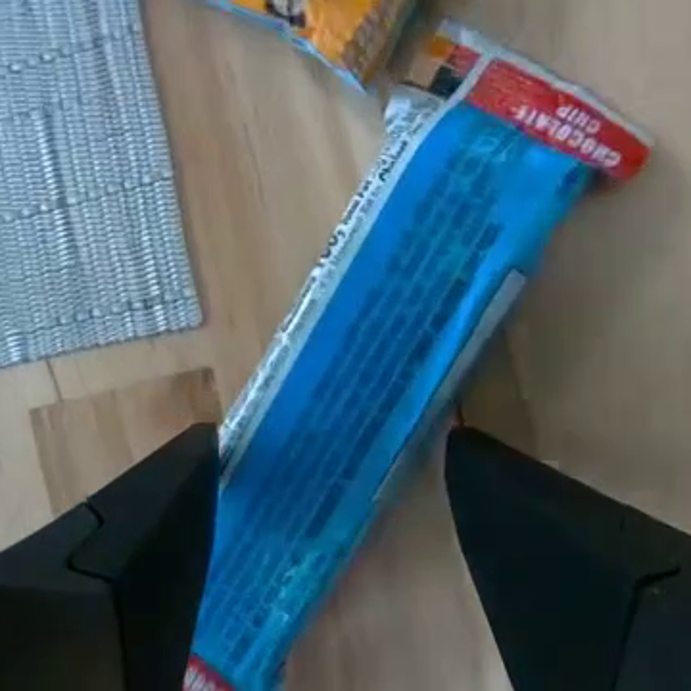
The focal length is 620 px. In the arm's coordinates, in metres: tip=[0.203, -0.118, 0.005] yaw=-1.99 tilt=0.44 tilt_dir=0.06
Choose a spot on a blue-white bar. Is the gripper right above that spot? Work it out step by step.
Blue-white bar: pixel (407, 329)
Going straight down, the gripper lands at: (345, 459)
Offset right in the picture ≈ 0.010 m
Offset up in the picture ≈ 0.023 m
Picture right, in the arm's axes = (cos(yaw), sin(yaw)) = (cos(-1.99), sin(-1.99)) = (-0.407, -0.913)
Picture up, in the arm's axes = (-sin(yaw), cos(yaw)) = (0.913, -0.407)
Move = offset right * picture right + offset up * picture up = 0.010 * (-0.407, -0.913) + 0.023 * (0.913, -0.407) = (0.017, -0.018) m
Target = tip + move = (0.203, -0.118) + (0.017, -0.018) = (0.220, -0.136) m
Length of the move = sqrt(0.017^2 + (-0.018)^2) = 0.025 m
Lined up (within 0.02 m)? 0.025 >= 0.02, so no
